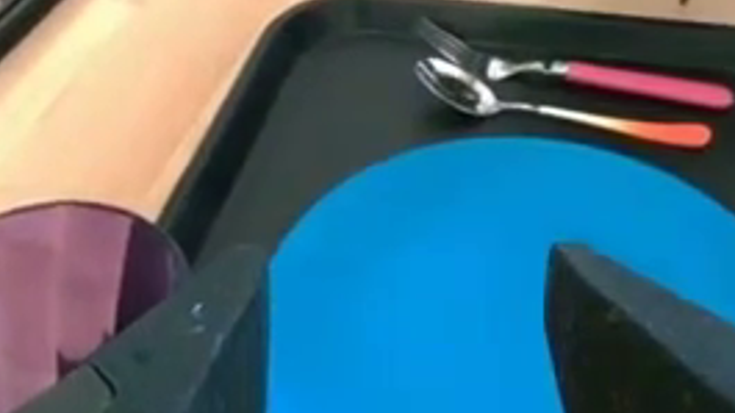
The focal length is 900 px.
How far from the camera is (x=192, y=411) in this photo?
6.9 cm

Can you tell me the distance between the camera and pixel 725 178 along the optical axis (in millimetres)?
502

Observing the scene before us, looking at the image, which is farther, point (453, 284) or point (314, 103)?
point (314, 103)

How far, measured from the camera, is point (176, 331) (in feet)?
0.269

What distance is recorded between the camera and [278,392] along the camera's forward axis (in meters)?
0.389

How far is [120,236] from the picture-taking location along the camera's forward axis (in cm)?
27.7

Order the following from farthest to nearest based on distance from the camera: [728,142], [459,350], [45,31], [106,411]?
[45,31]
[728,142]
[459,350]
[106,411]

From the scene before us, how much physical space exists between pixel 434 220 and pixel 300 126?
12.0 cm

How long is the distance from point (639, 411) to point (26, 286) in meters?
0.232

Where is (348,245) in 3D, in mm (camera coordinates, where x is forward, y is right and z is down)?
(450, -10, 19)

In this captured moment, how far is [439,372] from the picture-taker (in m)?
0.412

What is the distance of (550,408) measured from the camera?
398 millimetres

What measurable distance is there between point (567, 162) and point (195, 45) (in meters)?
0.267

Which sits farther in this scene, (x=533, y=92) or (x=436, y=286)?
(x=533, y=92)

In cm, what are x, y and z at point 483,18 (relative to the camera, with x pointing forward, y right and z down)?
(59.2, 7.7, -12.5)

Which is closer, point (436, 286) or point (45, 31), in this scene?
point (436, 286)

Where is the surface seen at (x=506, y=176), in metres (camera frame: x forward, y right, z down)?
(0.485, 0.074, -0.017)

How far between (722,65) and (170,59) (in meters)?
0.354

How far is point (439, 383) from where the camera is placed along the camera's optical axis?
1.340 ft

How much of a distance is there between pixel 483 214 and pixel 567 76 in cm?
13.7

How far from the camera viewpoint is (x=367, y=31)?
0.602m

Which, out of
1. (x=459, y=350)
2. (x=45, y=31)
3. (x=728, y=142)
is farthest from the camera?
(x=45, y=31)
